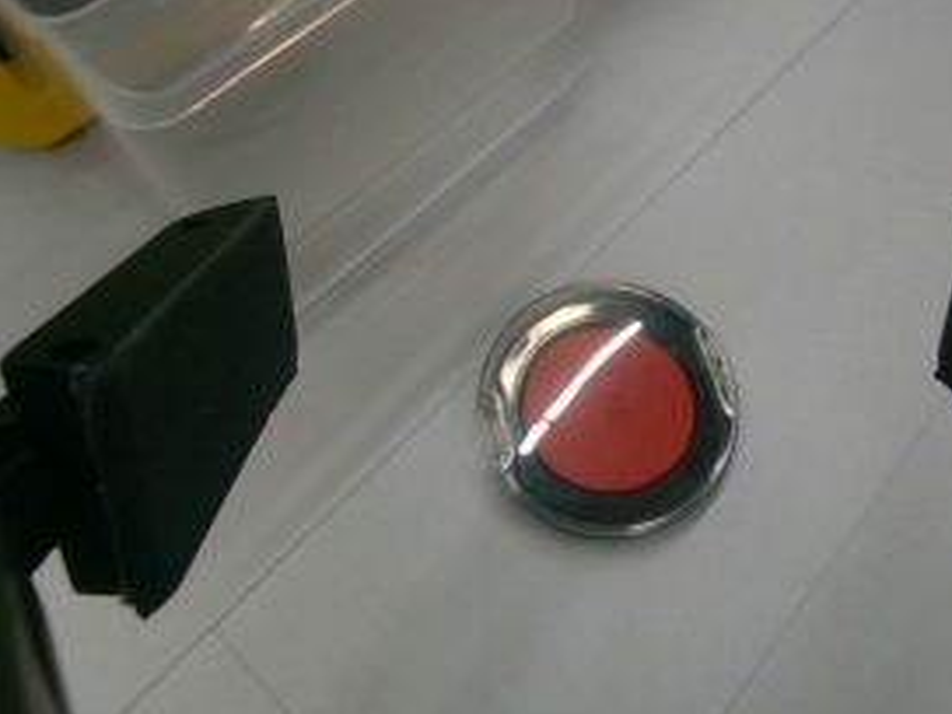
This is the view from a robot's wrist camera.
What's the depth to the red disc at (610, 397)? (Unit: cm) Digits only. 18.3
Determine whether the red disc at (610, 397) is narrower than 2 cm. No
